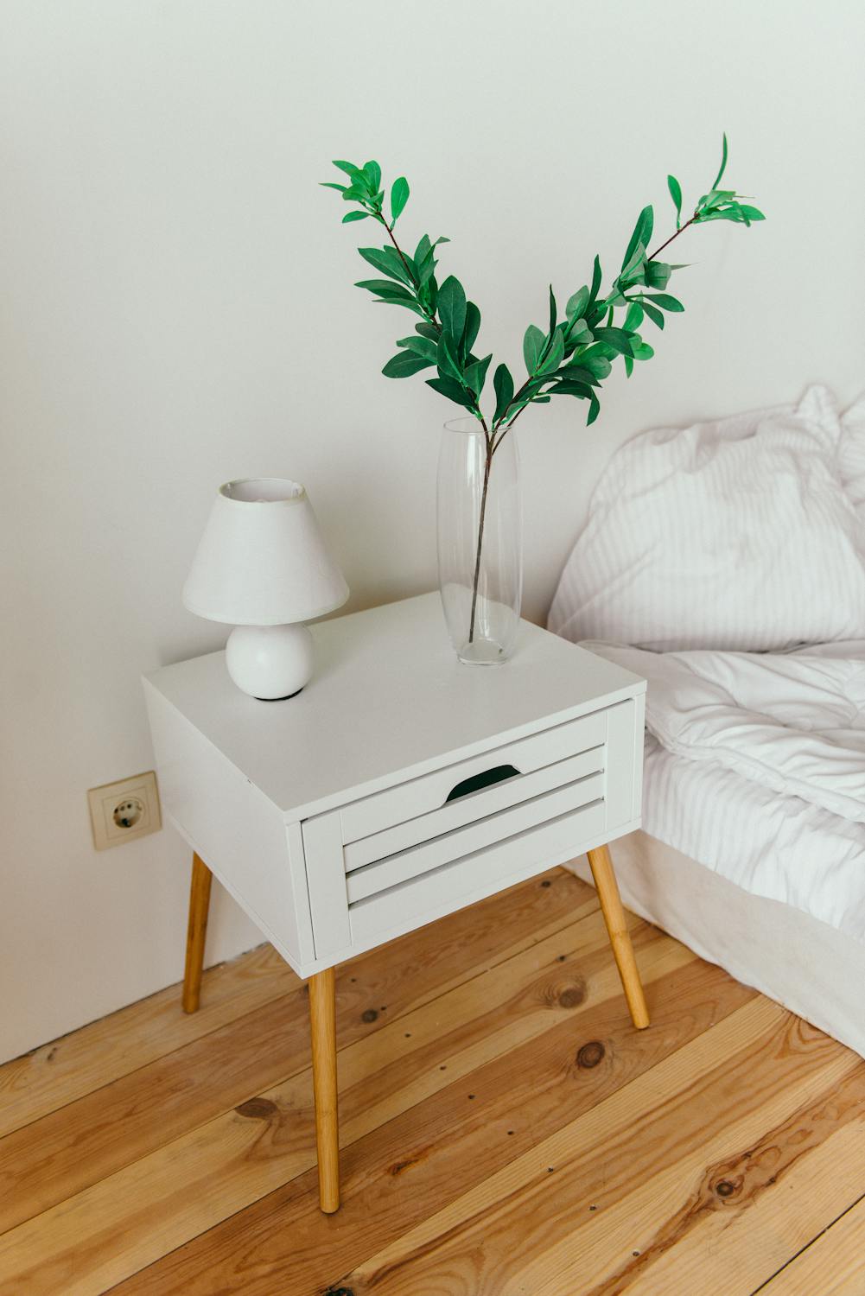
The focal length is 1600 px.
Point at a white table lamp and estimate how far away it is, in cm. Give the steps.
Location: (263, 581)
Endpoints: (256, 477), (274, 697)
Span in pixels = √((274 - 256)² + (697 - 477)²) = 221 px
Physical span ≈ 23.6 cm
Depth = focal length · physical span / span in pixels = 1600 · 23.6 / 221 = 170.9 cm
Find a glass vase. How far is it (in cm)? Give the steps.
Location: (480, 541)
Endpoints: (475, 419), (486, 665)
Span in pixels = √((486 - 475)² + (665 - 419)²) = 246 px
Physical span ≈ 28.4 cm
Depth = focal length · physical span / span in pixels = 1600 · 28.4 / 246 = 184.7 cm
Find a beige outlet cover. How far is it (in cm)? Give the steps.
Location: (124, 810)
Endpoints: (93, 834), (155, 785)
Span in pixels = √((155 - 93)² + (834 - 785)²) = 79 px
Physical span ≈ 9.7 cm
Depth = focal length · physical span / span in pixels = 1600 · 9.7 / 79 = 196.5 cm
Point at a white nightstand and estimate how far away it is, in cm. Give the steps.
Location: (394, 796)
Endpoints: (192, 848), (639, 723)
Span in pixels = √((639 - 192)² + (848 - 723)²) = 464 px
Physical span ≈ 50.7 cm
Depth = focal length · physical span / span in pixels = 1600 · 50.7 / 464 = 174.8 cm
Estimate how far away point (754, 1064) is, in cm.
193.7
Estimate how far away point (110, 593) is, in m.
1.887
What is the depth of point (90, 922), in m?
1.997
